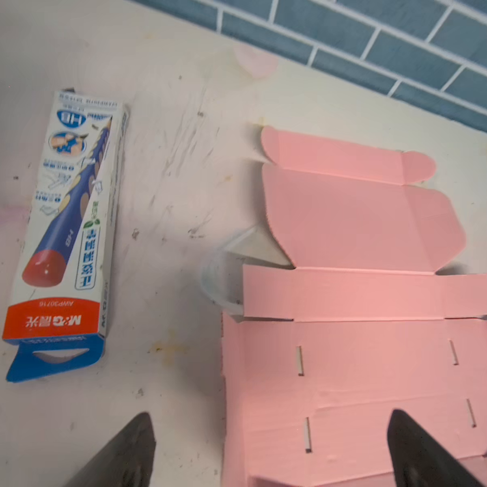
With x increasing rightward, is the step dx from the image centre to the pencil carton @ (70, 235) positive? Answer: no
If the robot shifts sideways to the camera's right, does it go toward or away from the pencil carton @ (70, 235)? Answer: away from
